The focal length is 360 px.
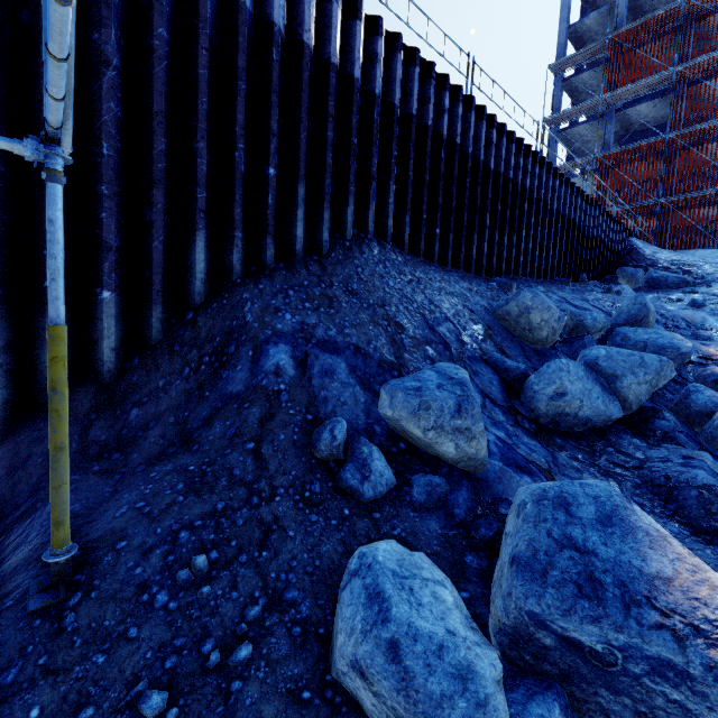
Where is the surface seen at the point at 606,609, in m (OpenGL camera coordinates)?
(1.05, -1.06, -1.52)

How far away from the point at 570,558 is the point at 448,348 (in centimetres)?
379

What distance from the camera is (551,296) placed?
31.0ft

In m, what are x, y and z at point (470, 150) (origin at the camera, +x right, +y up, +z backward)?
(2.61, 4.87, -8.40)

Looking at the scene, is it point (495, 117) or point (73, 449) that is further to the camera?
point (495, 117)

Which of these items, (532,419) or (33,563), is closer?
(33,563)

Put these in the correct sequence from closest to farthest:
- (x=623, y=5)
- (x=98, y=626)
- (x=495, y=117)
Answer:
(x=98, y=626) < (x=495, y=117) < (x=623, y=5)

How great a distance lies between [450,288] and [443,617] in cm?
605

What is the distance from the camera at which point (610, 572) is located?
1636 millimetres

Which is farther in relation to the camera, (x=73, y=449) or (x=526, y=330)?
(x=526, y=330)

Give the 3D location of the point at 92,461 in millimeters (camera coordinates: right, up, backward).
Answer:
(-2667, -1028, -3594)

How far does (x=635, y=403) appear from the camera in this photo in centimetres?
512

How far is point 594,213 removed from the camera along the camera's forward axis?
1421cm

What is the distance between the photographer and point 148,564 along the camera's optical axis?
2436mm

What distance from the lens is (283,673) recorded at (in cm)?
191

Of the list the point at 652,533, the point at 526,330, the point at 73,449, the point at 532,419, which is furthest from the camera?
the point at 526,330

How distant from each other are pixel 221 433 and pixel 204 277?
7.72ft

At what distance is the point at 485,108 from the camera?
28.3 ft

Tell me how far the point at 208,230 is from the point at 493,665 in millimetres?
5192

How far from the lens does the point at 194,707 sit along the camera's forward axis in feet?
5.81

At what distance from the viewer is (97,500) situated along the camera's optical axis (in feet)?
10.2

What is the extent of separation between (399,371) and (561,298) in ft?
23.2

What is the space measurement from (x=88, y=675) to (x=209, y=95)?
5.83 m
